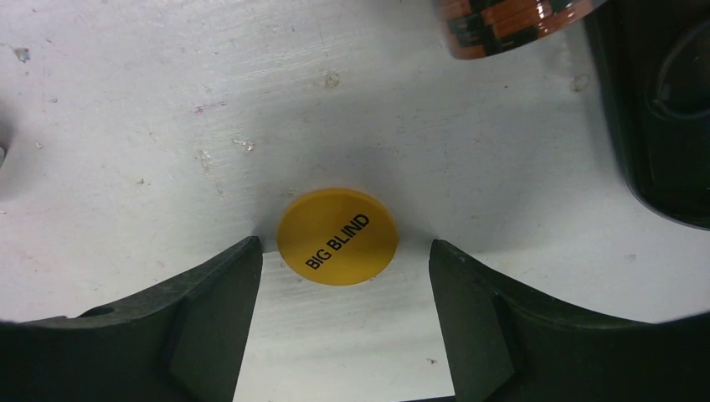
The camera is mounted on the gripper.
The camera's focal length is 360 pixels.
<question>Camera-to-yellow disc range? (Unit: metres) Just the number.</question>
<answer>0.145</answer>
